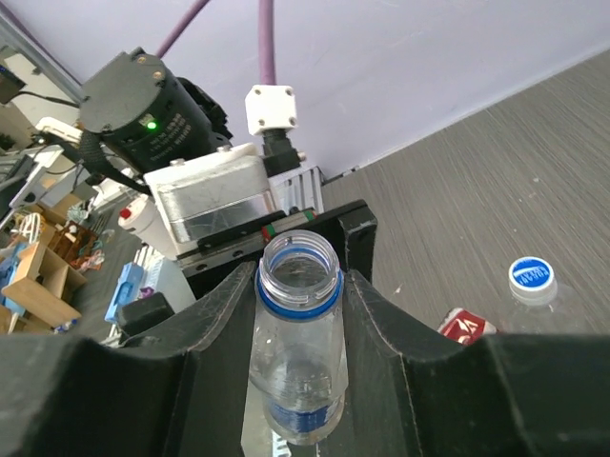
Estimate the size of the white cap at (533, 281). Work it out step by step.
Real size ≈ 3.5 cm
Edge pixels: (533, 257), (533, 305)
Size in pixels = 305 − 257 = 48 px
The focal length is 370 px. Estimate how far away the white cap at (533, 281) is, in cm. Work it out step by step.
Distance = focal length × real size ÷ size in pixels = 370 × 3.5 ÷ 48 = 27.0 cm
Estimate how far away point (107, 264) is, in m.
2.787
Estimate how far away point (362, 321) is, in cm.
9.0
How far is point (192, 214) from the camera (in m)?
0.151
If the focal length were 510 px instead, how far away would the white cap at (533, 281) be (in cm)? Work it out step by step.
Distance = focal length × real size ÷ size in pixels = 510 × 3.5 ÷ 48 = 37.2 cm
